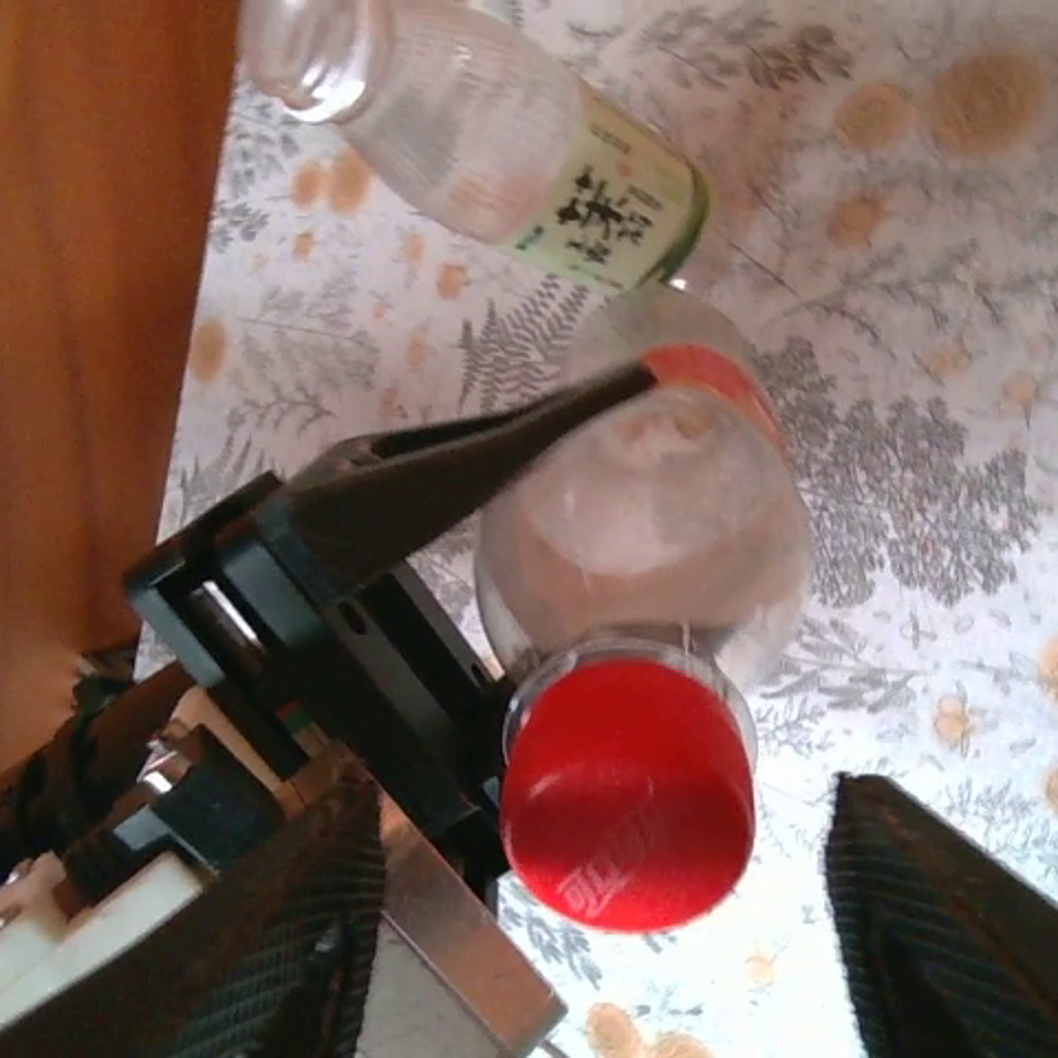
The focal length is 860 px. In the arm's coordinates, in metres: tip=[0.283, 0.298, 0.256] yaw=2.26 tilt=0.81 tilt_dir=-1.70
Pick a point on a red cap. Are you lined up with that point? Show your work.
Red cap: pixel (627, 783)
Going straight down, the gripper lands at: (607, 824)
Error right in the image: about 0.004 m
Error up in the image: about 0.005 m
Image right, in the arm's axes = (cos(yaw), sin(yaw)) = (cos(2.26), sin(2.26)) = (-0.636, 0.772)
Image up, in the arm's axes = (-sin(yaw), cos(yaw)) = (-0.772, -0.636)
Move = error right * image right + error up * image up = 0.004 * (-0.636, 0.772) + 0.005 * (-0.772, -0.636) = (-0.006, 0.000) m
Target = tip + move = (0.283, 0.298) + (-0.006, 0.000) = (0.277, 0.298) m
Length of the move = sqrt((-0.006)^2 + 0.000^2) = 0.006 m
Lined up (within 0.02 m)? 0.006 < 0.02, so yes
